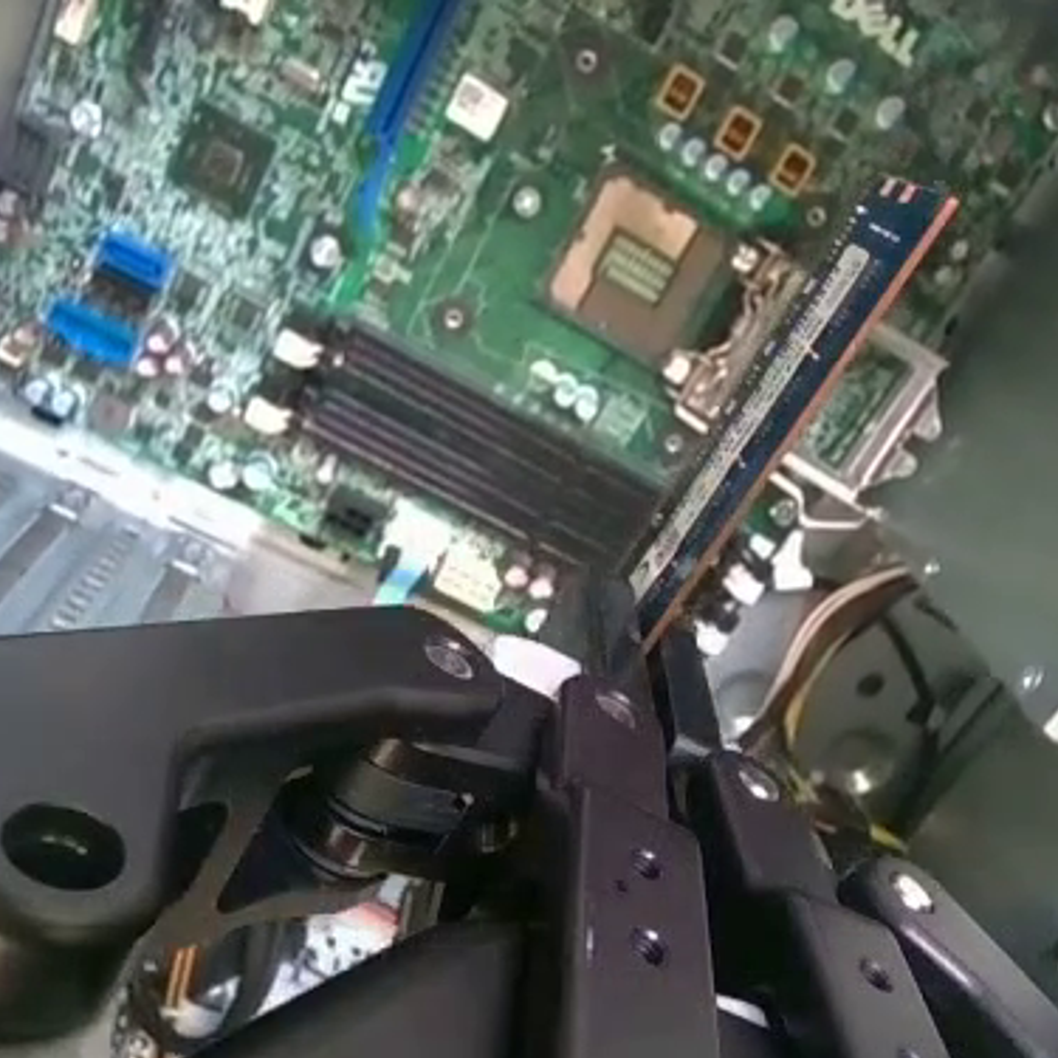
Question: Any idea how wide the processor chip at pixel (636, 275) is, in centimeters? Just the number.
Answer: 4.2

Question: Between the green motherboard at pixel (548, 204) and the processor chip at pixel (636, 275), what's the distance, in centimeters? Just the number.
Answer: 3.1

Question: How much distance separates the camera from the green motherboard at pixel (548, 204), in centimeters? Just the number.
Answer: 30.7

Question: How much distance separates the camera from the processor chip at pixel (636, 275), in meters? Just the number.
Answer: 0.317

